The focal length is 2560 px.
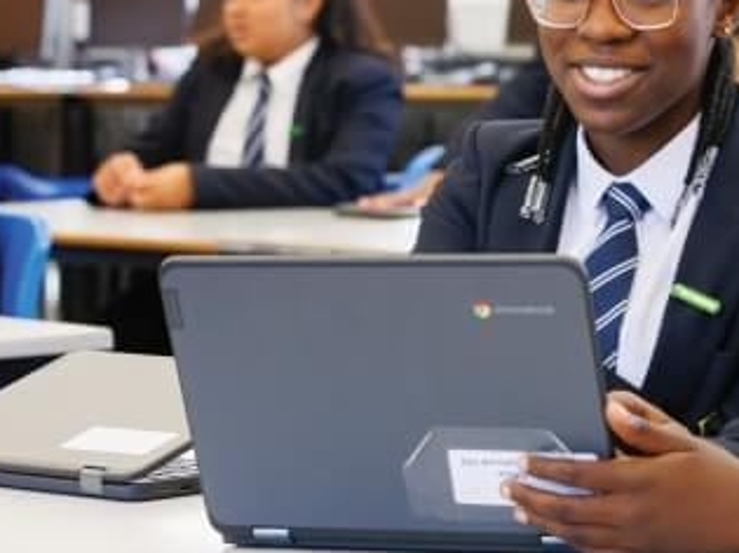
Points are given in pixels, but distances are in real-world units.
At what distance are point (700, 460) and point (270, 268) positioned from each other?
0.30 m

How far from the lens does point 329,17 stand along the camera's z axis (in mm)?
5574

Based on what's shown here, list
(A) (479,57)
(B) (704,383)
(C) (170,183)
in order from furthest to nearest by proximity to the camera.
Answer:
(A) (479,57) → (C) (170,183) → (B) (704,383)

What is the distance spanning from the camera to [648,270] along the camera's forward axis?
2.32 meters

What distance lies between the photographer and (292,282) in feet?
5.40

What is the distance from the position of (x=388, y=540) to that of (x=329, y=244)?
8.19 feet

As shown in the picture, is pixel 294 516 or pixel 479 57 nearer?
pixel 294 516

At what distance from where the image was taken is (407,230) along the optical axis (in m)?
4.43

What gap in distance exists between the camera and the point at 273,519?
1.73 m

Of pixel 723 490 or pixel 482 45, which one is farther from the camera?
pixel 482 45

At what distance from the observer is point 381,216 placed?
4.75 m

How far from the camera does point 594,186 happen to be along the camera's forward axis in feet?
7.80

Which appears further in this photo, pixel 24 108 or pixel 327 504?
pixel 24 108

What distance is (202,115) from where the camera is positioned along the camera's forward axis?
18.8 ft

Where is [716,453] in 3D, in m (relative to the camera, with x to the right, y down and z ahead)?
(0.22, 0.11, 1.63)

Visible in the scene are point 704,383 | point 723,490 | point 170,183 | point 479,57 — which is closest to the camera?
point 723,490

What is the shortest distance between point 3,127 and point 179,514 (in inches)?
281

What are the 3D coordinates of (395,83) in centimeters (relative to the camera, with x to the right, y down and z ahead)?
(6, -42, 551)

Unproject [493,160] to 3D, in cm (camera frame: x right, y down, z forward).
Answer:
(12, -11, 246)

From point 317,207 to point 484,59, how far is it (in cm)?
275

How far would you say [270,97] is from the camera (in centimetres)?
558

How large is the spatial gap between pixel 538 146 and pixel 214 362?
0.79 metres

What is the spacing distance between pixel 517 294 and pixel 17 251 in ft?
7.45
